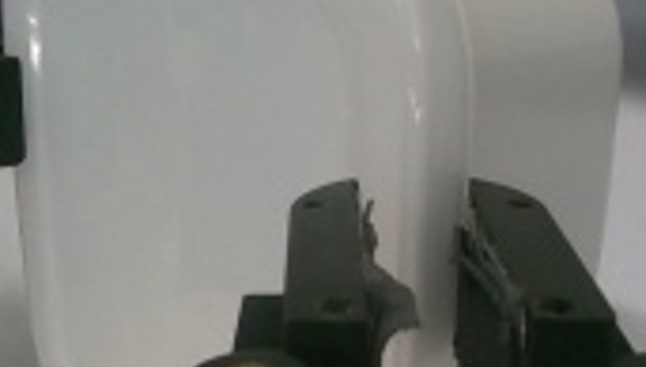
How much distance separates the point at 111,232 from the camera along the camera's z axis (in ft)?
0.584

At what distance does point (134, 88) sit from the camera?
163mm

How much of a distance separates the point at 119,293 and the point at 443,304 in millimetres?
95

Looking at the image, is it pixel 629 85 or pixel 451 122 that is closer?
pixel 451 122

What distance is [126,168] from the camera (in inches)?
6.71

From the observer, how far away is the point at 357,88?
110mm

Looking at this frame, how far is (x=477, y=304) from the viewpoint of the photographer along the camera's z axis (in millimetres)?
93

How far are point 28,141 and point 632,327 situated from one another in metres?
0.154

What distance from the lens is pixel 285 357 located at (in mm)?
74

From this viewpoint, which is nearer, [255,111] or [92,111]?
[255,111]

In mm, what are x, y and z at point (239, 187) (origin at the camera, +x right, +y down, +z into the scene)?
(-15, 1, 149)

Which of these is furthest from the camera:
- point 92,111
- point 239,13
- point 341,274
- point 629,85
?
point 629,85

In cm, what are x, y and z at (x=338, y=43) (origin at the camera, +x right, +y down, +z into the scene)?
(0.2, -1.9, 11.0)

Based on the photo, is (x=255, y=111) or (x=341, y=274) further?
(x=255, y=111)

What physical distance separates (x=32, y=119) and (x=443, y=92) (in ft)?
0.377

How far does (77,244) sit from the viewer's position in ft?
0.609

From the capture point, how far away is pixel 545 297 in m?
0.078

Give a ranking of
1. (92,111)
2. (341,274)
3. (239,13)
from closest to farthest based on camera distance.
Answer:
1. (341,274)
2. (239,13)
3. (92,111)

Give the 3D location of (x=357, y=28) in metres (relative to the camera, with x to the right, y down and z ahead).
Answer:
(0.004, -0.020, 0.106)

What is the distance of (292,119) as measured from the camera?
0.420 feet

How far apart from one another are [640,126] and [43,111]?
164 mm

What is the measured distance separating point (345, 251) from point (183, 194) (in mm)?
79
